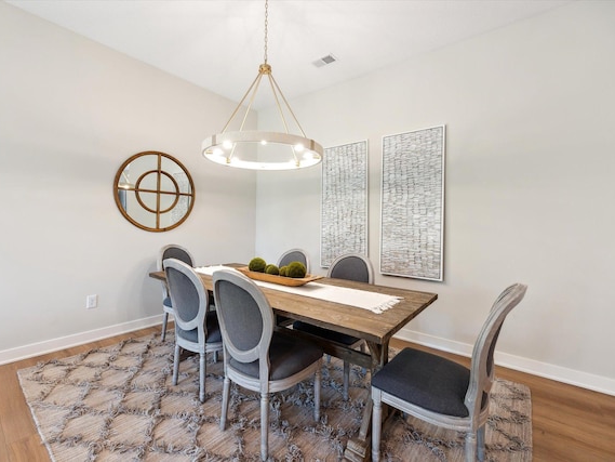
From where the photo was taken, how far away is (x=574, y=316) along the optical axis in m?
2.28

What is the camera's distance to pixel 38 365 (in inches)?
89.8

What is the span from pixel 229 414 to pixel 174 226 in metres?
2.34

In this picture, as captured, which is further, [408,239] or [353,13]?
[408,239]

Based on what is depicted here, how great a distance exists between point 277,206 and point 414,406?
3.23 meters

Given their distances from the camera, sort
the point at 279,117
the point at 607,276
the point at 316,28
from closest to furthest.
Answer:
the point at 607,276, the point at 316,28, the point at 279,117

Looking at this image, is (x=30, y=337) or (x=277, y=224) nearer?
(x=30, y=337)

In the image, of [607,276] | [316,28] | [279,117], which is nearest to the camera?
[607,276]

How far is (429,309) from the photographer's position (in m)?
2.90

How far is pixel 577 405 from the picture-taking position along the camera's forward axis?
2.00m

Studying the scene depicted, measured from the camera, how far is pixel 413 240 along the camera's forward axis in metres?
2.94

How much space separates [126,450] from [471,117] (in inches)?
138

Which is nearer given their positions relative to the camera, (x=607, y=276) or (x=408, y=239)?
(x=607, y=276)

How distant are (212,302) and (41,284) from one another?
1672 millimetres

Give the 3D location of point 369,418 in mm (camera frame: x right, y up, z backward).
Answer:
(321, -981, -1506)

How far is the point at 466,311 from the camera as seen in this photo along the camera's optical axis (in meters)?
2.72

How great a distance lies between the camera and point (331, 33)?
2.63m

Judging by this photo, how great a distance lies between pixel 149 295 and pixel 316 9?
3312mm

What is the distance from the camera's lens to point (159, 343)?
276 centimetres

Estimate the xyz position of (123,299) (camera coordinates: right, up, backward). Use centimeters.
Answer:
(-200, -74, -303)

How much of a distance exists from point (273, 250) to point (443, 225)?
2.33m

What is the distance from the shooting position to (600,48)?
7.17ft

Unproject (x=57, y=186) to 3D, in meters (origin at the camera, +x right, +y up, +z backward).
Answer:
(-2.31, 0.41, -2.56)
